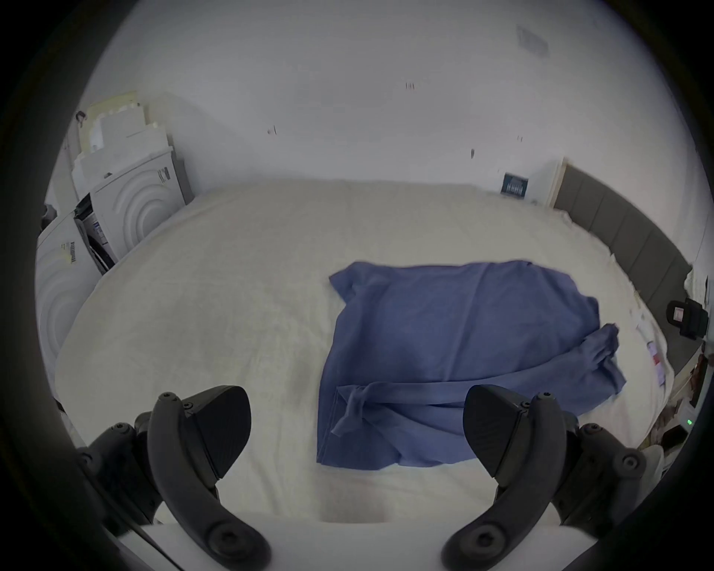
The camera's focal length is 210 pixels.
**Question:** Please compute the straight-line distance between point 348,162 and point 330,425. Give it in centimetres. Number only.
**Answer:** 102.0

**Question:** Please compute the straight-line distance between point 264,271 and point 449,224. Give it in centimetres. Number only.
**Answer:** 49.1

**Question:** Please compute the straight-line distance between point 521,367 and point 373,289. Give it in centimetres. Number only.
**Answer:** 27.2

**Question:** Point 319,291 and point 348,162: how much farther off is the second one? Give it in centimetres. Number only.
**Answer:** 54.4

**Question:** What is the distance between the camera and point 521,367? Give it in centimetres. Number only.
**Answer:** 24.2

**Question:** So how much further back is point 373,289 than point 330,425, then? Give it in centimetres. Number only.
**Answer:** 13.1

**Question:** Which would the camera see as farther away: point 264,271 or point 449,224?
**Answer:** point 449,224

